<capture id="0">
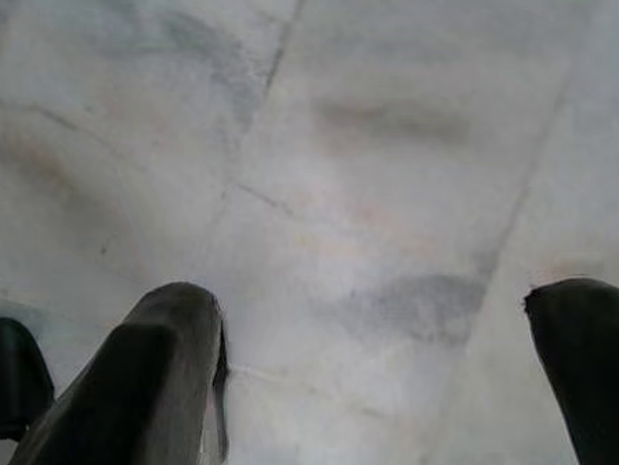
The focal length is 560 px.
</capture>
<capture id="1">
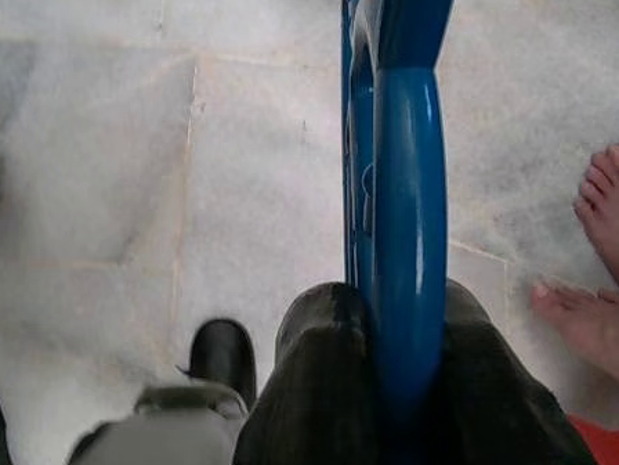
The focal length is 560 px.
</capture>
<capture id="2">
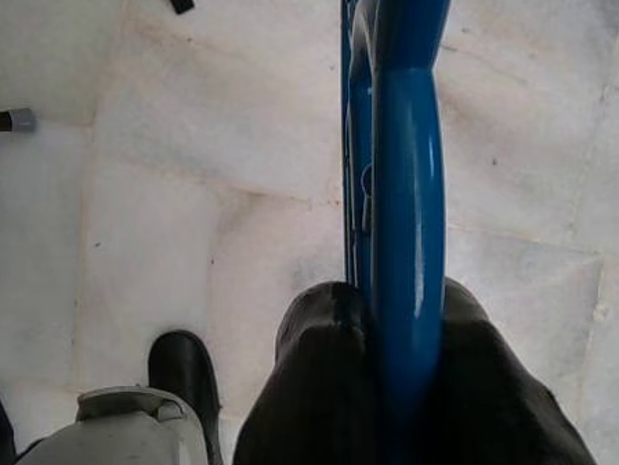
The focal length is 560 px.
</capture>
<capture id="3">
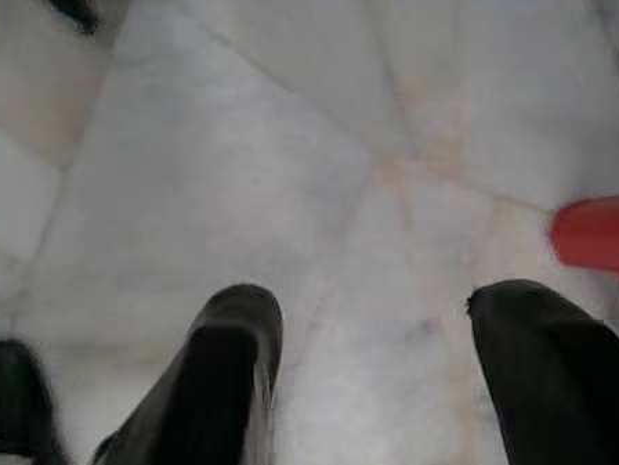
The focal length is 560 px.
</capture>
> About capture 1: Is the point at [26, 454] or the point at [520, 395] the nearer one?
the point at [520, 395]
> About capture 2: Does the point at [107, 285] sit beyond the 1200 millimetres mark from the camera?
no
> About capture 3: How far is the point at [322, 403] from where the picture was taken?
about 640 millimetres
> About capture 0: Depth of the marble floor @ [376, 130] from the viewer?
about 613 millimetres
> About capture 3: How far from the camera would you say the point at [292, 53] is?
about 641 millimetres
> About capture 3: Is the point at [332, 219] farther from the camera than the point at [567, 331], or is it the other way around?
the point at [332, 219]
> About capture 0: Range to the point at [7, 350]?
about 556 millimetres
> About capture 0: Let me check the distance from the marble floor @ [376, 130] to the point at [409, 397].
about 301 millimetres
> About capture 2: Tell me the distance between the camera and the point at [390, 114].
about 72 millimetres
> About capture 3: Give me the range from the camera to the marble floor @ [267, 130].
about 638 millimetres
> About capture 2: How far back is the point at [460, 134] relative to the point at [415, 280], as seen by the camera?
about 596 millimetres
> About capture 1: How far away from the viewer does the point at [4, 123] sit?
about 604 millimetres
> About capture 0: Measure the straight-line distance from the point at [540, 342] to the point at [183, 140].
about 539 millimetres
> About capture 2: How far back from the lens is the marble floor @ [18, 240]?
about 626 millimetres
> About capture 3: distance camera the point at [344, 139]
about 644 millimetres
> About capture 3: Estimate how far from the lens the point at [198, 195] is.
about 633 millimetres
